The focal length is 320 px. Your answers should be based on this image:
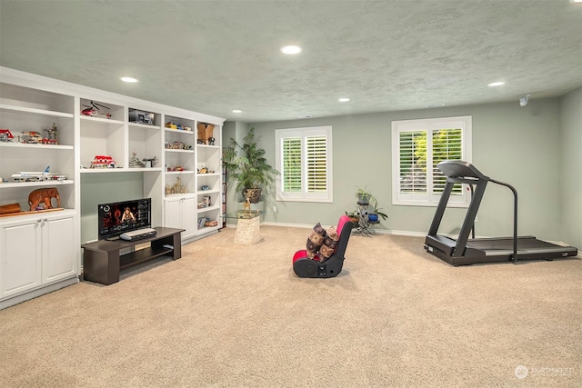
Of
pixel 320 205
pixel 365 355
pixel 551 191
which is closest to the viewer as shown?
pixel 365 355

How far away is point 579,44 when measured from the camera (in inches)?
118

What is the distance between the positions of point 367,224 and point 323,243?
2.82 meters

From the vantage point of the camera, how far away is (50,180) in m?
3.77

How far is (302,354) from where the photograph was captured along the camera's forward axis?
2328mm

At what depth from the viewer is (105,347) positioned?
244cm

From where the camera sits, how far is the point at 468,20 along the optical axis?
2.41m

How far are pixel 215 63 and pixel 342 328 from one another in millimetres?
2848

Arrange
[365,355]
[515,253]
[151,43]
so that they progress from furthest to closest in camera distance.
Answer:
[515,253] → [151,43] → [365,355]

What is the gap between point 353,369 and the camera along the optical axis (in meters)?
2.15

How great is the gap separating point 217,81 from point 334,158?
3.60m

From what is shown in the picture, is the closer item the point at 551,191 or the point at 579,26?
the point at 579,26

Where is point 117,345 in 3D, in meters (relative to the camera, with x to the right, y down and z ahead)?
(-1.35, 1.18, 2.46)

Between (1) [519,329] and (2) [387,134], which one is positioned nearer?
(1) [519,329]

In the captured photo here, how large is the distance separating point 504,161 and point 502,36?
12.1 feet

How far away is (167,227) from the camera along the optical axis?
17.6 feet

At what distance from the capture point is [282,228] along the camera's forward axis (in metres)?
7.25

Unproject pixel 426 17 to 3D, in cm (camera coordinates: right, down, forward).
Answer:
(101, -131, 236)

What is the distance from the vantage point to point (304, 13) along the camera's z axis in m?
2.24

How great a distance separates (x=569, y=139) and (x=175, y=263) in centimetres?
645

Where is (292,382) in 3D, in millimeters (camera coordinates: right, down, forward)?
(9, 1207, 2027)

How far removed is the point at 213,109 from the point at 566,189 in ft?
20.2

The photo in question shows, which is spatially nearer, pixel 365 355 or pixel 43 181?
pixel 365 355
